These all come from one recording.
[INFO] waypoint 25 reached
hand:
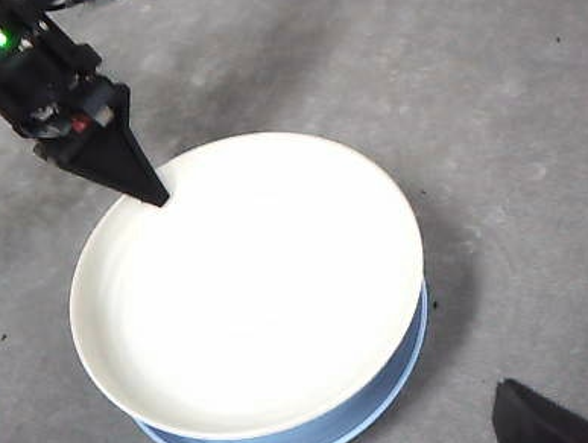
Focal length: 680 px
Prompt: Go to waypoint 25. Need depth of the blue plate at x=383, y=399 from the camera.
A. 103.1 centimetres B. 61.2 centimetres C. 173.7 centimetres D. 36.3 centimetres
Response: D

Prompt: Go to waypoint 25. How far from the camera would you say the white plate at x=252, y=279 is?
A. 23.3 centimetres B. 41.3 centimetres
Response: B

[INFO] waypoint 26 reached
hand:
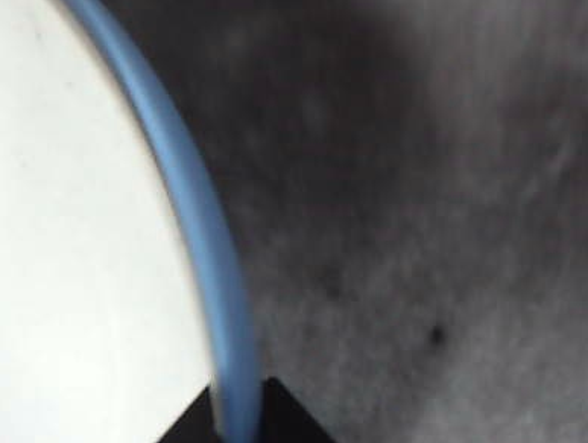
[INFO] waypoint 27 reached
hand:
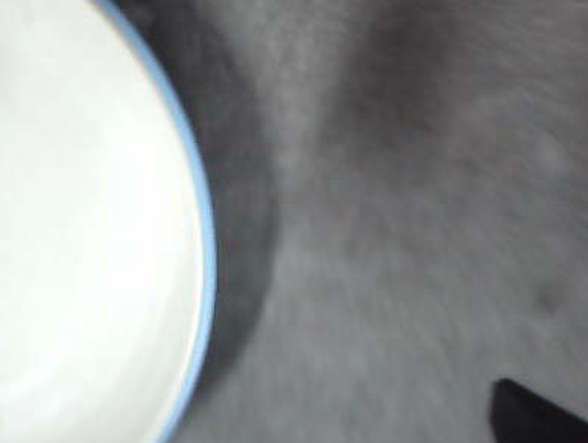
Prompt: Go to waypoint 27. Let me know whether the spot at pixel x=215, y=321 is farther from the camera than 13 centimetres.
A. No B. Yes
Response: B

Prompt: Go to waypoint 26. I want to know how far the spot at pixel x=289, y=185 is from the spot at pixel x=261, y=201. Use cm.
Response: 0.8 centimetres

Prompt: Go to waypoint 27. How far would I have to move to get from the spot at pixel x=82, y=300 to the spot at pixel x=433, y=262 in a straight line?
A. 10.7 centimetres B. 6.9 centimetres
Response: A

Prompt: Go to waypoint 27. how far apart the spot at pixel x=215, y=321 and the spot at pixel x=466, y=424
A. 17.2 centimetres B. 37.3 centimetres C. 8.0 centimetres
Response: C

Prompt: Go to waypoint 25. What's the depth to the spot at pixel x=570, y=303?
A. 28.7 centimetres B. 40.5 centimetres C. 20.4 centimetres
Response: B

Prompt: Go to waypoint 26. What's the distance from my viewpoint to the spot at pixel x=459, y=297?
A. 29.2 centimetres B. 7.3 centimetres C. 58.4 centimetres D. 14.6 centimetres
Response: D

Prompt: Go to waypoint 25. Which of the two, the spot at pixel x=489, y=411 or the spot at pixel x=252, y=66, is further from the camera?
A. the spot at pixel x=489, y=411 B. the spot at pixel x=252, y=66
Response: B

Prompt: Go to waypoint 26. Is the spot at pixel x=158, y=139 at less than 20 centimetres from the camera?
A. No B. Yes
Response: B

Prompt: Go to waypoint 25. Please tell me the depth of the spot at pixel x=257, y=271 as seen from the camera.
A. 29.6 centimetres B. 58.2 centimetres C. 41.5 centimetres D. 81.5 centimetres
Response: C

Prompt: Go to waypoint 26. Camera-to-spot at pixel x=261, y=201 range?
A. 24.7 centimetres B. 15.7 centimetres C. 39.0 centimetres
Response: B

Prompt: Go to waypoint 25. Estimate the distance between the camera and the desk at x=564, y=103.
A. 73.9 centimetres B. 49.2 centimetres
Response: B

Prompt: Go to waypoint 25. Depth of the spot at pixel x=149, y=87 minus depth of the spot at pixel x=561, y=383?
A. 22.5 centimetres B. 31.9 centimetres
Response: A

